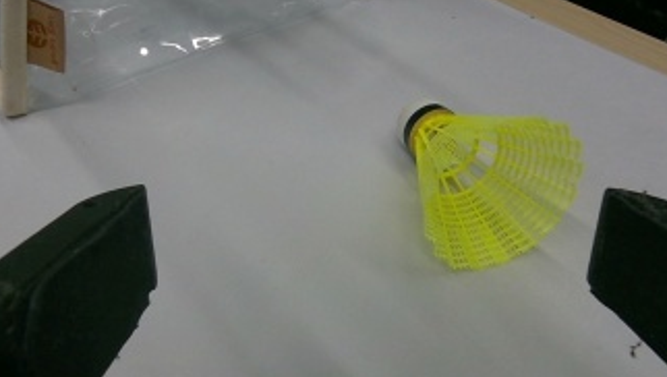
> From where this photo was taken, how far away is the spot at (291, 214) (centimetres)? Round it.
The spot at (291, 214) sits about 19 centimetres away.
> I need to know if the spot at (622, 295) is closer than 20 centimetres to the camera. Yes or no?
Yes
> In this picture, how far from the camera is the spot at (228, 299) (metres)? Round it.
Roughly 0.17 metres from the viewpoint.
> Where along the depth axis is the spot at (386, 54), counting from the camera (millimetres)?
Approximately 278 millimetres.
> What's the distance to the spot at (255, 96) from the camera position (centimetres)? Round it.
Somewhere near 24 centimetres.
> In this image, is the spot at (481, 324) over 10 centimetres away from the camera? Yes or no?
Yes
